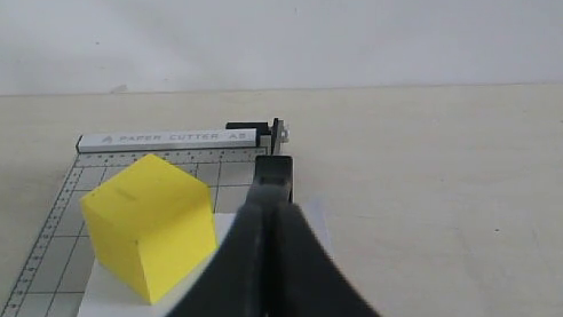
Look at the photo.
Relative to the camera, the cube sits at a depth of 35.7 cm.
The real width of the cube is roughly 9.2 cm.
